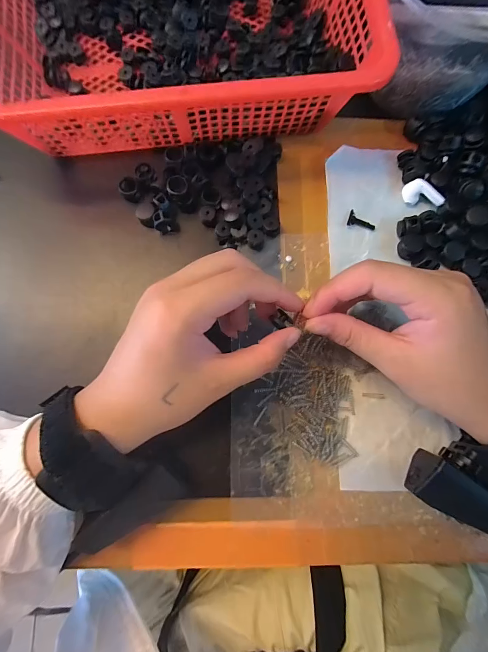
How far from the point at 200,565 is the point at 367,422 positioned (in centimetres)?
15.6

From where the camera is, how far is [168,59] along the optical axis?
0.885 feet

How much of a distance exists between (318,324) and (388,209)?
14.3 centimetres

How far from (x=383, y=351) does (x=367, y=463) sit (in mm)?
100

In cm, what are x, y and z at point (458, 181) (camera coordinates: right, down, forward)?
(16.9, -11.3, 24.4)

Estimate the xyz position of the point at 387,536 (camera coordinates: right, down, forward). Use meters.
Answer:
(0.100, 0.147, 0.218)

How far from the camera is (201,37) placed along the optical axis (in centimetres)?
27.5

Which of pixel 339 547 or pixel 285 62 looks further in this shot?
pixel 285 62

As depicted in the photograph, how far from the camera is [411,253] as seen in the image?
0.241 meters

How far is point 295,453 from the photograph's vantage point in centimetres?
22.6

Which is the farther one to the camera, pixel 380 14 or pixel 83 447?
pixel 380 14

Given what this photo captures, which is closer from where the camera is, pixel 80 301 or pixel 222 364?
pixel 222 364

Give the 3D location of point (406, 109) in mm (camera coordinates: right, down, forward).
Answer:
(137, -182, 263)

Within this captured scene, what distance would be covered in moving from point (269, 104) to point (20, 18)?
0.236 metres

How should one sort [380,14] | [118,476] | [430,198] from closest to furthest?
1. [118,476]
2. [380,14]
3. [430,198]

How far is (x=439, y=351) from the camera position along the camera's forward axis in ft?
0.531

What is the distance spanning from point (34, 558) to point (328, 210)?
303mm

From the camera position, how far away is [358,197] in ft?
0.853

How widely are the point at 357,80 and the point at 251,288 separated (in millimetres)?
168

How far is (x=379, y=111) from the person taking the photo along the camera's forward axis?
0.276 metres

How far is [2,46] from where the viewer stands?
24.2 centimetres

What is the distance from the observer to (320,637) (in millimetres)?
285

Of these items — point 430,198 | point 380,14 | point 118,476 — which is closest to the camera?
point 118,476
